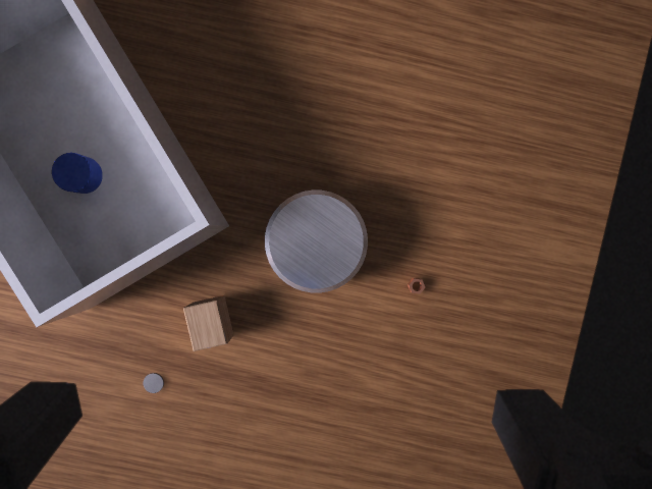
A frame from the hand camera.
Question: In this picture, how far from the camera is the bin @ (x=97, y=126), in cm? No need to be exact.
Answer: Approx. 38cm

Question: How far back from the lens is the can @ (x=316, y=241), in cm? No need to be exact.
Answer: Approx. 36cm

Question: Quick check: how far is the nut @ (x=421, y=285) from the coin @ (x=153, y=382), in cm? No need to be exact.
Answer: Approx. 25cm

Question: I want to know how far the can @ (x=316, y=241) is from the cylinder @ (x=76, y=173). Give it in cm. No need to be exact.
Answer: Approx. 21cm

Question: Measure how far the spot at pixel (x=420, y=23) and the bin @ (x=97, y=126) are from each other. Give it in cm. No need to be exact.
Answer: Approx. 30cm

